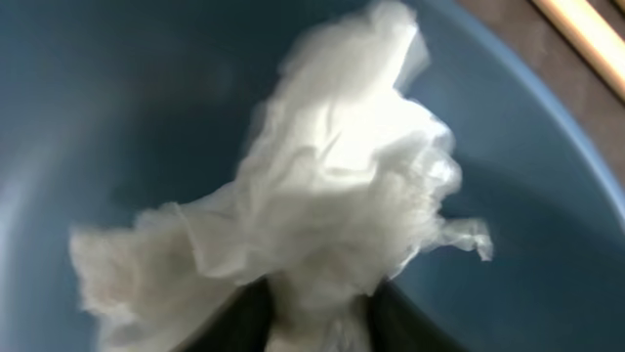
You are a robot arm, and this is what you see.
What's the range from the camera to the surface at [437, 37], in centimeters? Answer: I'd say 9.7 centimeters.
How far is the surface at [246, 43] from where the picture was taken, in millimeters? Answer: Roughly 102 millimeters from the viewpoint.
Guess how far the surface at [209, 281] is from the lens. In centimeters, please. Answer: It's about 10.5 centimeters away.
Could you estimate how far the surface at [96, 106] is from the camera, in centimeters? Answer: Roughly 10.7 centimeters.
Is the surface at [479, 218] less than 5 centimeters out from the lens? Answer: no
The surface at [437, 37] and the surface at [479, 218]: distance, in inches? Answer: About 2.3 inches apart.
